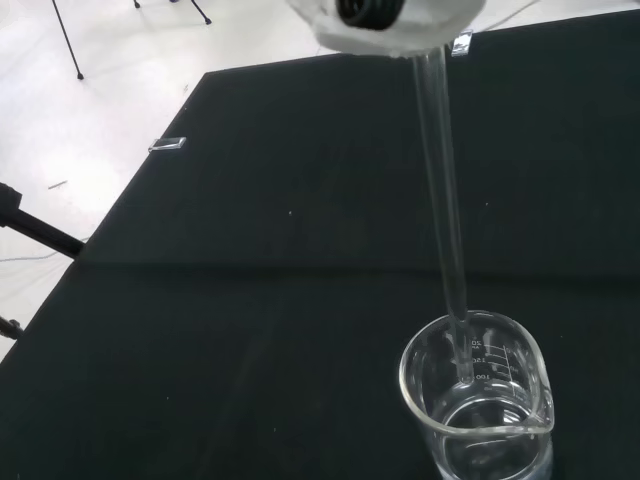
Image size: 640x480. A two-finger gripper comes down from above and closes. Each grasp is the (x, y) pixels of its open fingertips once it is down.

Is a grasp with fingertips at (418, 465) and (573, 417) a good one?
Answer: Yes

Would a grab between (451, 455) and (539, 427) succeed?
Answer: No

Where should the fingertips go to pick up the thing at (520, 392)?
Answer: [[390, 411], [565, 377]]

